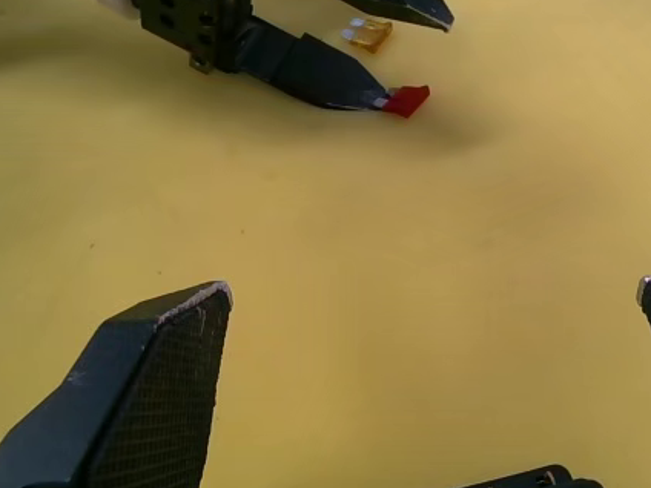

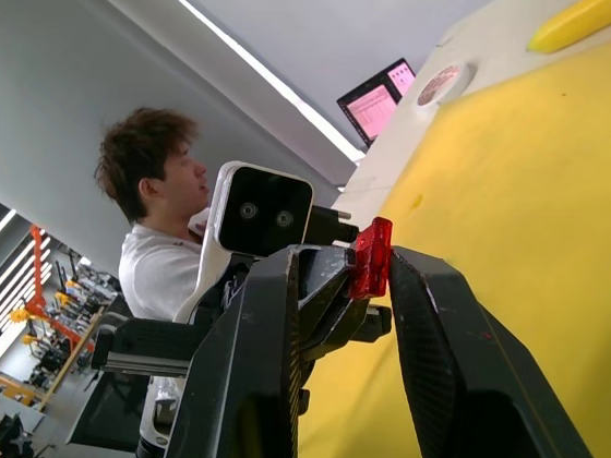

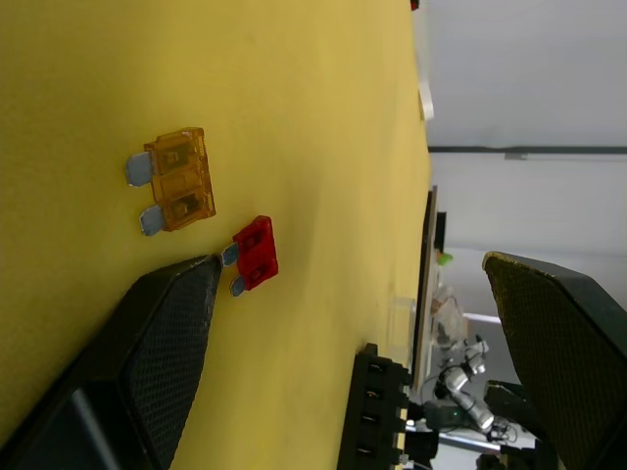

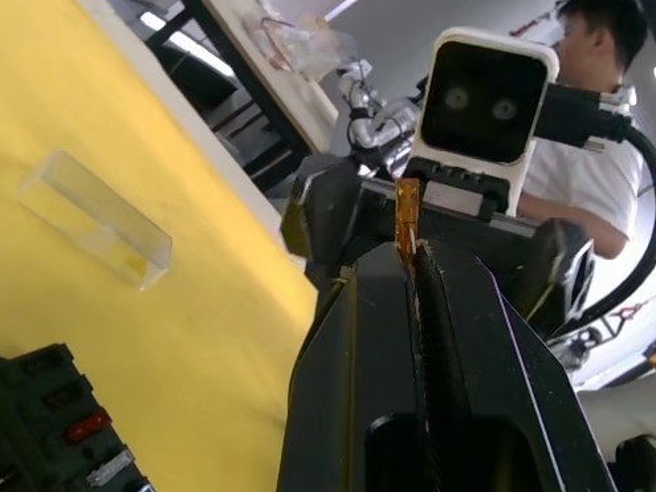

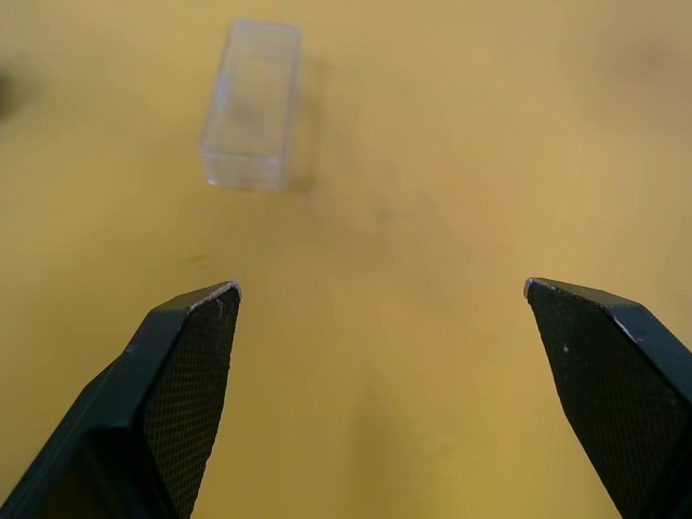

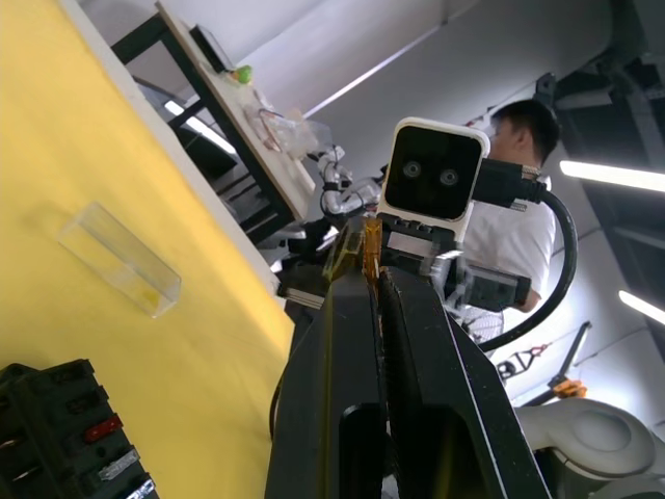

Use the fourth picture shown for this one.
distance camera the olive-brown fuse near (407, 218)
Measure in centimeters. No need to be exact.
10 cm
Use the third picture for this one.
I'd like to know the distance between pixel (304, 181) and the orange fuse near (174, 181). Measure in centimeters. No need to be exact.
7 cm
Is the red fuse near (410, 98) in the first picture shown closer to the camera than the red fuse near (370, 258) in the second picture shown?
No
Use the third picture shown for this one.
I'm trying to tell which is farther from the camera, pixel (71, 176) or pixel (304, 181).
Pixel (304, 181)
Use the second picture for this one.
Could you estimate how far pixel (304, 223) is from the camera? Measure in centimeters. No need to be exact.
23 cm
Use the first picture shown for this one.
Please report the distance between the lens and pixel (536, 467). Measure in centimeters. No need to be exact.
15 cm
